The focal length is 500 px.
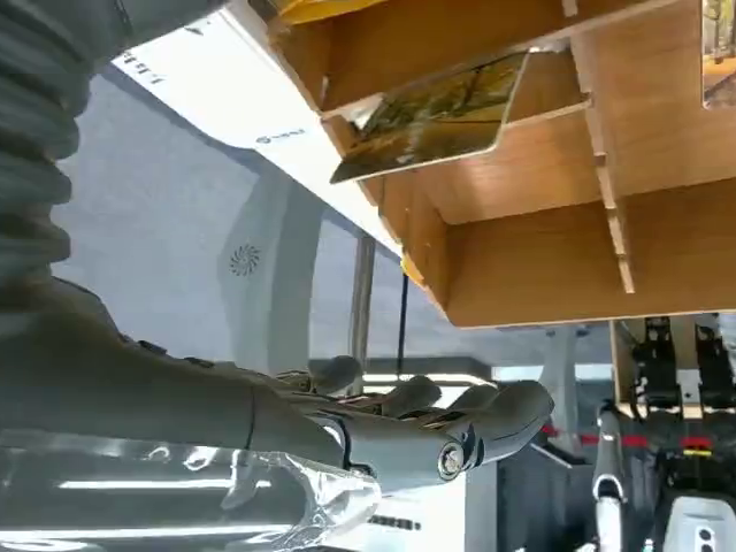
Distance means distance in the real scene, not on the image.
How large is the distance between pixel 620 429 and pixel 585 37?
1996 mm

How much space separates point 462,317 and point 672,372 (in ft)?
6.040

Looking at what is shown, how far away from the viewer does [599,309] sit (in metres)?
0.230

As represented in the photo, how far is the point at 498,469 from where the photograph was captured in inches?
242.06

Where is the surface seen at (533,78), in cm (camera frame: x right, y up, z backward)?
(6.0, 7.1, -17.6)

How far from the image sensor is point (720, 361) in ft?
5.410

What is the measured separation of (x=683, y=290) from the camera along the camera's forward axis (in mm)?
214

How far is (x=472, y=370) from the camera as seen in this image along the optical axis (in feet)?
18.937

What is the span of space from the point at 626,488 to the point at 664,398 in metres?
0.348

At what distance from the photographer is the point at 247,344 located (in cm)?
128.0

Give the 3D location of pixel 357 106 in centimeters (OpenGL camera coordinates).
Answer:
(-0.4, 6.6, -19.3)

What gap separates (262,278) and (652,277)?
3.846 ft

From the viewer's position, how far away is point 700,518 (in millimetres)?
1473

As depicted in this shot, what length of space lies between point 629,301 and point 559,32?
0.431 feet

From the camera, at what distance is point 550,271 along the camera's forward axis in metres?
0.250

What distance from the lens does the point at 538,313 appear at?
9.69 inches

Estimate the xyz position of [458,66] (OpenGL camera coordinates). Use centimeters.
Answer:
(3.1, 7.1, -16.7)
